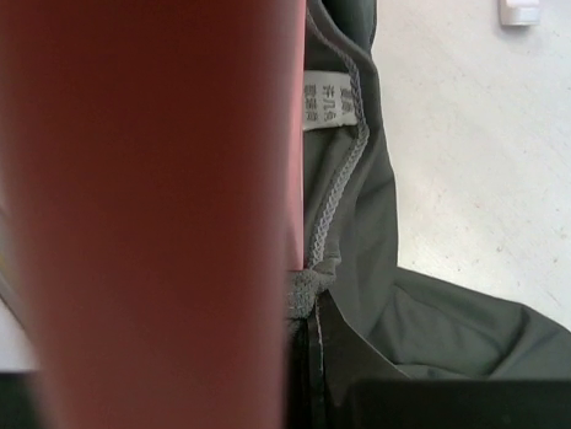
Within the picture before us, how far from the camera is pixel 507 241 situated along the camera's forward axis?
0.389m

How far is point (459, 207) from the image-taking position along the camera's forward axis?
1.310 ft

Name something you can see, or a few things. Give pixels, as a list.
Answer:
- hanger [144, 205]
- label [333, 98]

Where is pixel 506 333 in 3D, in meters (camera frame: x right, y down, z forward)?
(0.174, 0.094, 0.364)

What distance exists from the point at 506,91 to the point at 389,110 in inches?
4.28

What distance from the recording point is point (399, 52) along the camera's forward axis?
1.448 ft

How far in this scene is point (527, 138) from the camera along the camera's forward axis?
0.414m

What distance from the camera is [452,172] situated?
0.408 metres

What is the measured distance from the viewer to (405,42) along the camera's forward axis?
0.444 m

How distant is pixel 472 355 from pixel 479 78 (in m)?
0.246

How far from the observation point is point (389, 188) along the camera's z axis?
16.06 inches

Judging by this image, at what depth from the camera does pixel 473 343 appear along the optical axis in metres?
0.364

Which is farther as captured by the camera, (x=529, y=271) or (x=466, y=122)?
(x=466, y=122)

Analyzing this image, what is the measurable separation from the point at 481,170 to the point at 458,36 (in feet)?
0.435

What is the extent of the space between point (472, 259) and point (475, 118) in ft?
0.420

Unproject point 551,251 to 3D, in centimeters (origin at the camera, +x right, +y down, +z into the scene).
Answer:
(22.2, 3.1, 38.5)

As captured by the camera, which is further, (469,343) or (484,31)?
(484,31)

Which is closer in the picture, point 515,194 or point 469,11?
point 515,194
